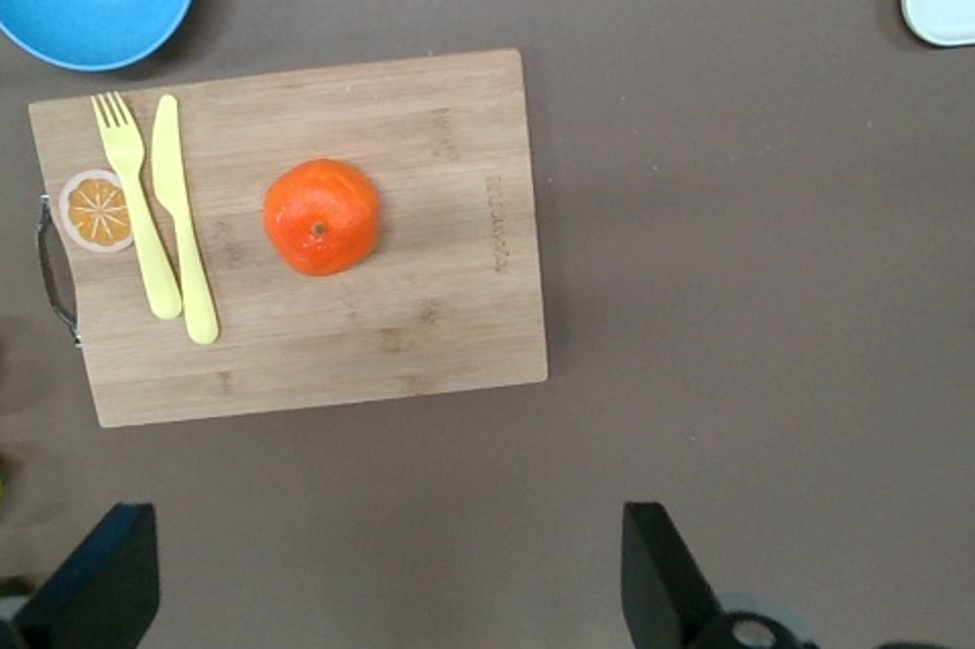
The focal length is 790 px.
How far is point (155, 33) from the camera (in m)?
0.487
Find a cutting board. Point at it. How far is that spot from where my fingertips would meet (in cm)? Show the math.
Where the fingertips would meet: pixel (392, 520), depth ≈ 16.4 cm
Cutting board: pixel (442, 310), depth ≈ 55.9 cm
Forward = object depth - fingertip depth = 55.9 - 16.4 = 39.5 cm
Right of the fingertips ≈ 1.1 cm
Down from the fingertips ≈ 0.0 cm
Straight-line distance = √(forward² + right² + down²) = √(39.5² + 1.1² + 0.0²) = 39.5 cm
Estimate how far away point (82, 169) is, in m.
0.529
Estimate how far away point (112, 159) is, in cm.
52.4
